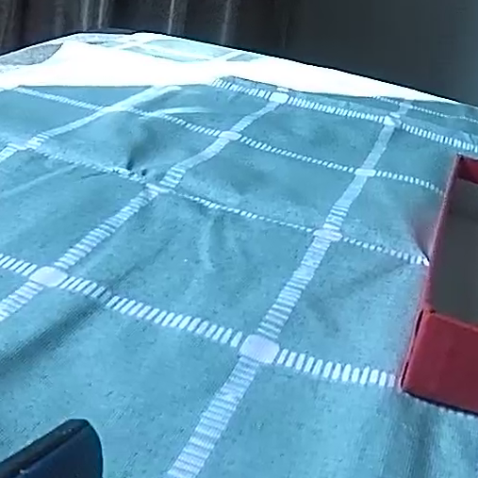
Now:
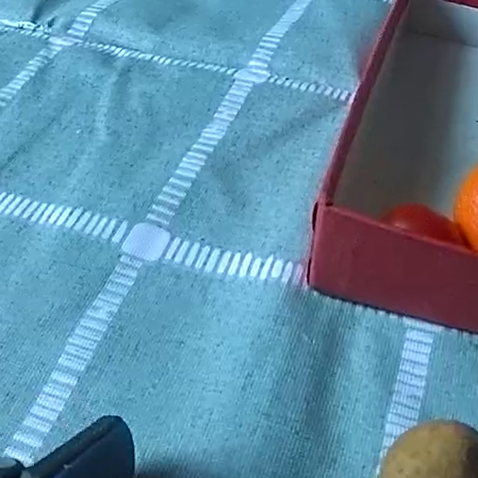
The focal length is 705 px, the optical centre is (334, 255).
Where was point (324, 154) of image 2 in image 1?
[398, 296]
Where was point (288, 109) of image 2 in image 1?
[361, 263]
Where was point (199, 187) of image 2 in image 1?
[298, 313]
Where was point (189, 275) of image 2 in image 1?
[299, 377]
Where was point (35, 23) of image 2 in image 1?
[129, 170]
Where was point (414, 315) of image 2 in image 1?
out of view
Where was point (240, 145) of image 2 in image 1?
[327, 287]
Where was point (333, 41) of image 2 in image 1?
[391, 215]
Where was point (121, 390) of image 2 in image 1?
[253, 456]
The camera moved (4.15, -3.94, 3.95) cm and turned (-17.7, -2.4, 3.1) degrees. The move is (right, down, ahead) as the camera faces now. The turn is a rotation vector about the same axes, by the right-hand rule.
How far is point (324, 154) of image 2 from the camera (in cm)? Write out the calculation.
Same point in image 1: (398, 296)
Lens distortion: small
Corrected for the turn = (398, 296) rotated by (17.7, 2.4, -3.1) degrees = (427, 70)
Shift in x = 427 - 324 = 103 px
Pixels from centre = 427 - 334 = 93 px
Depth = (focal length * move right - pixels from centre * move ahead) / shift = (705 * 4.15 - 93 * 3.95) / 103 = (2925.75 - 367.35) / 103 = 2558.4 / 103 = 24.8 cm
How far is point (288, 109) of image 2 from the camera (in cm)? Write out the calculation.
Same point in image 1: (361, 263)
Lens distortion: small
Corrected for the turn = (361, 263) rotated by (17.7, 2.4, -3.1) degrees = (387, 36)
Shift in x = 387 - 288 = 99 px
Pixels from centre = 387 - 334 = 53 px
Depth = (focal length * move right - pixels from centre * move ahead) / shift = (705 * 4.15 - 53 * 3.95) / 99 = (2925.75 - 209.35) / 99 = 2716.4 / 99 = 27.4 cm
